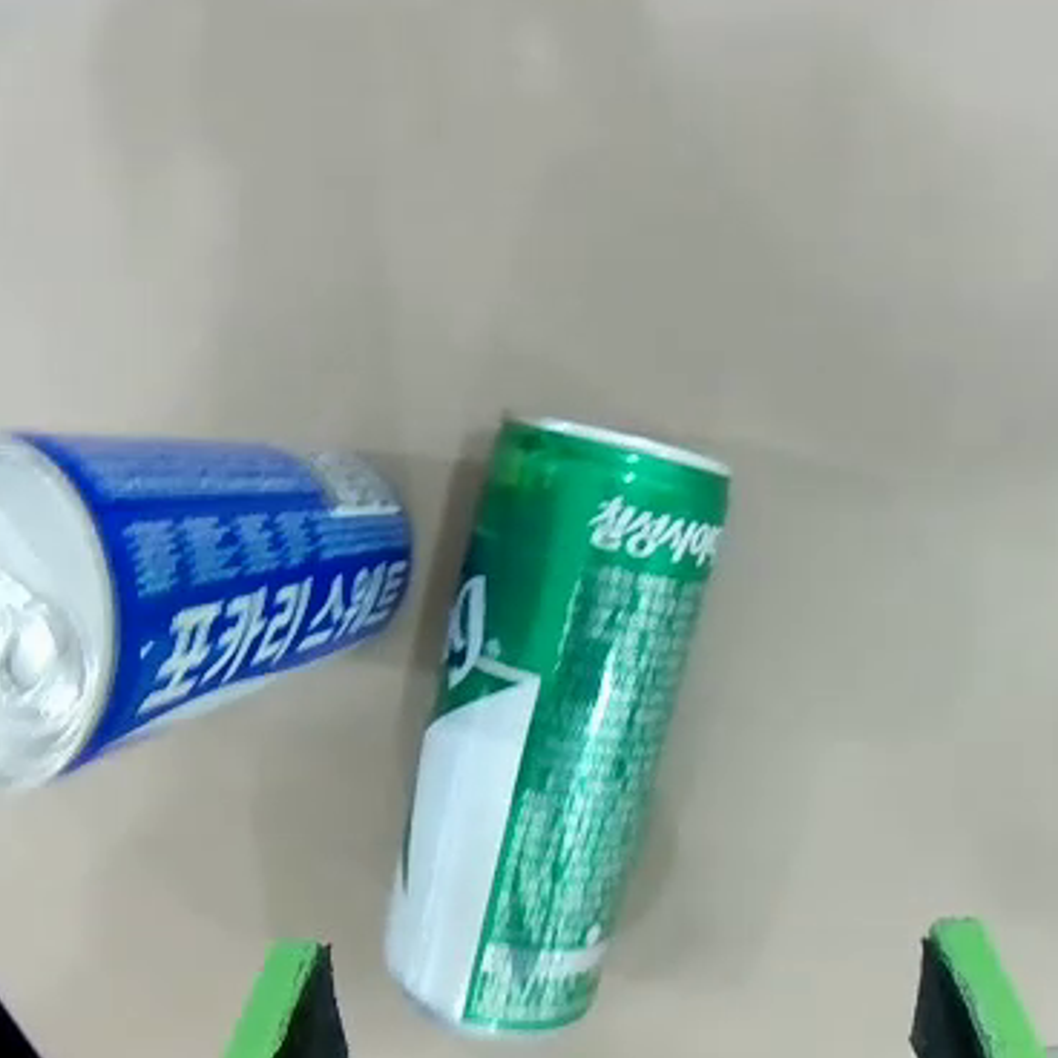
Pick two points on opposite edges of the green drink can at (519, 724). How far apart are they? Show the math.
Real size ≈ 4.6 cm
Edge pixels: (439, 703), (655, 760)
Size in pixels = sqrt((655 - 439)^2 + (760 - 703)^2) = 223 px
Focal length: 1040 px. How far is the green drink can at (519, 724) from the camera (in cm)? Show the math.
Distance = focal length * real size / size in pixels = 1040 * 4.6 / 223 = 21.5 cm
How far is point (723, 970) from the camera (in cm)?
26.2
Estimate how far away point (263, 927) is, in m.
0.276
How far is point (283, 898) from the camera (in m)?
0.273
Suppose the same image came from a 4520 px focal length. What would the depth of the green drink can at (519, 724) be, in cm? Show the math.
Distance = focal length * real size / size in pixels = 4520 * 4.6 / 223 = 93.2 cm
